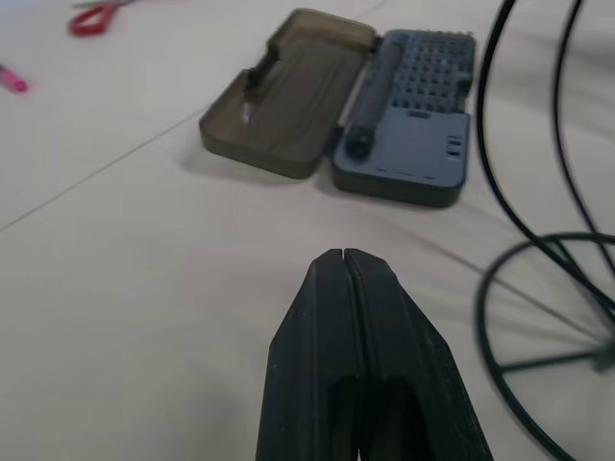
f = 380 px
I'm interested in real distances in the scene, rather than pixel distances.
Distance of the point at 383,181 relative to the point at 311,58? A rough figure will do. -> 16 cm
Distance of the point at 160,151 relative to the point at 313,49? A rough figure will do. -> 16 cm
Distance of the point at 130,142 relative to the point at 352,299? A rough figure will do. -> 26 cm
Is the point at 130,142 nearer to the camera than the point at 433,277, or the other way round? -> the point at 433,277
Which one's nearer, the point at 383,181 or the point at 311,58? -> the point at 383,181
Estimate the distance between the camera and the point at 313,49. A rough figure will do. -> 33 cm
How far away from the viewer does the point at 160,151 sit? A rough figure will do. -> 27 cm
